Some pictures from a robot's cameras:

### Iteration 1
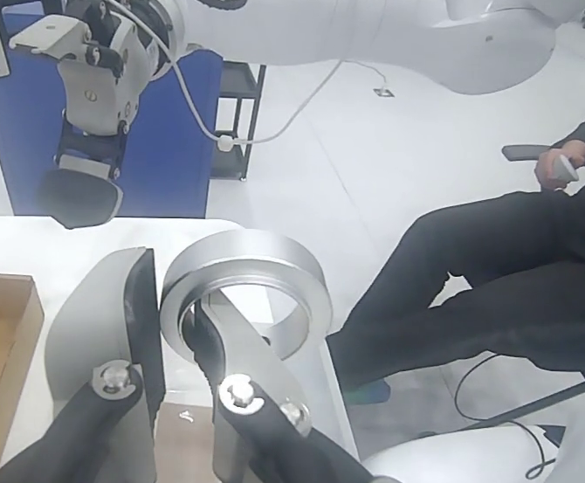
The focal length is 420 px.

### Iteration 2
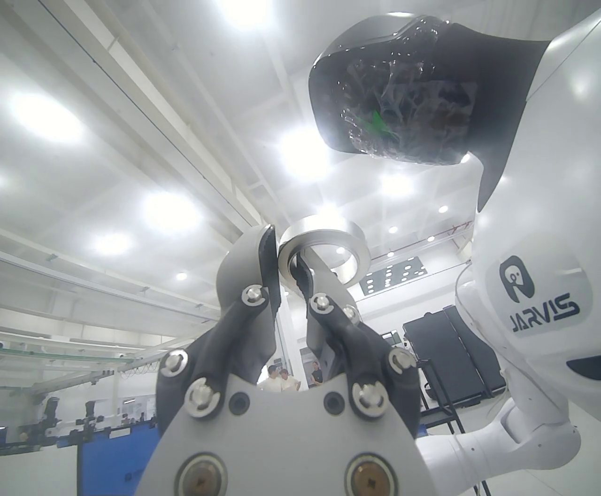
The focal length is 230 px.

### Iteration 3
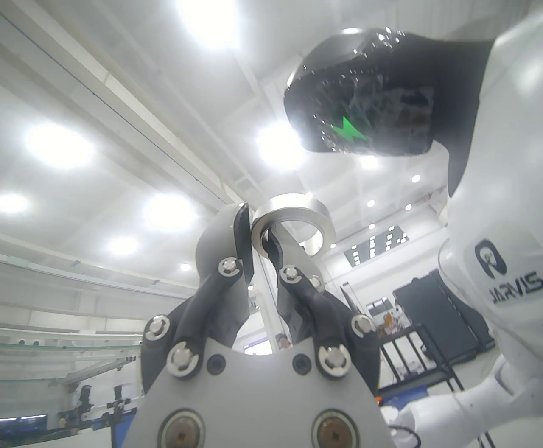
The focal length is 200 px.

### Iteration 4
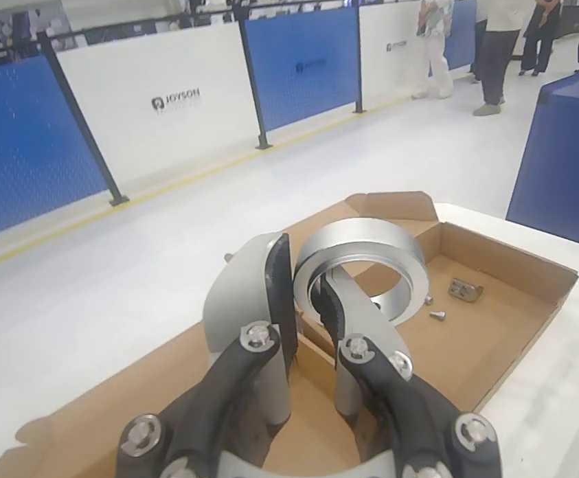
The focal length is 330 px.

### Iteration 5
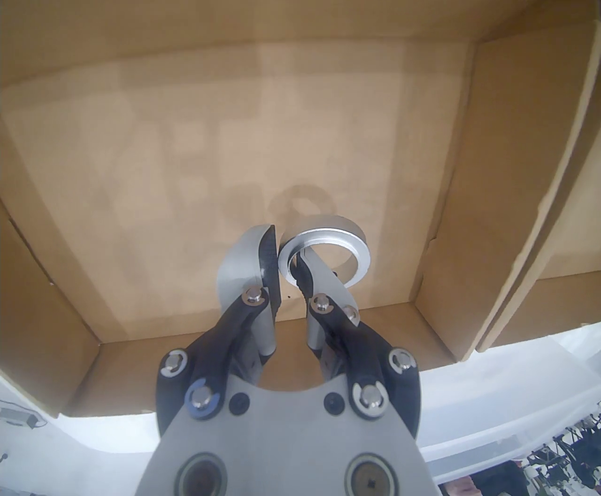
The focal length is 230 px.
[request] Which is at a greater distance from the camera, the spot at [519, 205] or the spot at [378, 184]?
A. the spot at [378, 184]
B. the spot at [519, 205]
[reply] A
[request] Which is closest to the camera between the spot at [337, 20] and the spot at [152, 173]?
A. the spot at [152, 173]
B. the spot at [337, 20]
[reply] B
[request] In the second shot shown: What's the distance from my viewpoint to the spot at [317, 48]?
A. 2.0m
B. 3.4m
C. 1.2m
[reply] B
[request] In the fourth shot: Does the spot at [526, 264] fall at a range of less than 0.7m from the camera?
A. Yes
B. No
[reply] A
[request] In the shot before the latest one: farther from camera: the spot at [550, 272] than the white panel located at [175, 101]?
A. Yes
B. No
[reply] B
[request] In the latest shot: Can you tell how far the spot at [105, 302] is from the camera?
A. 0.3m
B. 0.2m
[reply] B
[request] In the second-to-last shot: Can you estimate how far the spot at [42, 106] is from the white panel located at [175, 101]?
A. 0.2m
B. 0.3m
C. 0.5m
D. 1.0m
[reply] D
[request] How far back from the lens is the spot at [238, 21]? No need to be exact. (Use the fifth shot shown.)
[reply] 0.1m
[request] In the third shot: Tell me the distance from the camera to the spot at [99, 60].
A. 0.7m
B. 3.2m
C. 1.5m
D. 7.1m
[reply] B
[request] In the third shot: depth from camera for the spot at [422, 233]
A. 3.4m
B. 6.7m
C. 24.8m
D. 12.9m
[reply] B
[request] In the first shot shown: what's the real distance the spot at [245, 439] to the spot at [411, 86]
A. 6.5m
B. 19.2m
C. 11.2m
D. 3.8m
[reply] D
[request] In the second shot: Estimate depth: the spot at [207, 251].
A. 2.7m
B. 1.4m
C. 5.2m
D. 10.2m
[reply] C
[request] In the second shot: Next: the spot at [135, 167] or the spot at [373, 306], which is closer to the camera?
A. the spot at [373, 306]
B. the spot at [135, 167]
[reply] B
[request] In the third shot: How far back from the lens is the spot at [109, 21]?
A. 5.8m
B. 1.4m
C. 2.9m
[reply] C
